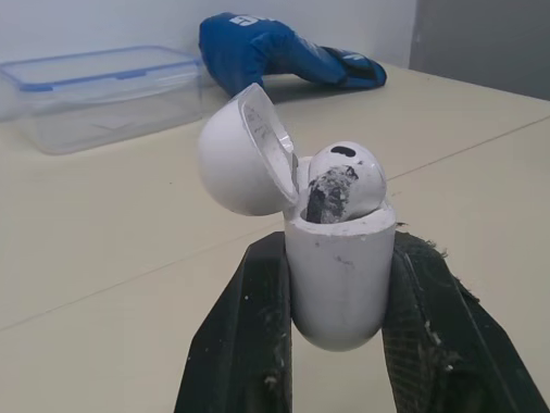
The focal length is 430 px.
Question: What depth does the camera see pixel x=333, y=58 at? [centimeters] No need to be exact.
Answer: The camera is 62 centimeters from pixel x=333, y=58.

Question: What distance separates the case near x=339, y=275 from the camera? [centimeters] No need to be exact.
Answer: Depth: 7 centimeters.

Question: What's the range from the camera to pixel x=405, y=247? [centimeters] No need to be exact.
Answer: Approximately 8 centimeters.

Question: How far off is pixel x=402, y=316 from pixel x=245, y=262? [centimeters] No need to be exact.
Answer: 3 centimeters or so.

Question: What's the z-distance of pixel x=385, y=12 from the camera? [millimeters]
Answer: Looks like 828 millimeters.

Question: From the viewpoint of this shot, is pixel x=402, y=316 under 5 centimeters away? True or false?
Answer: false

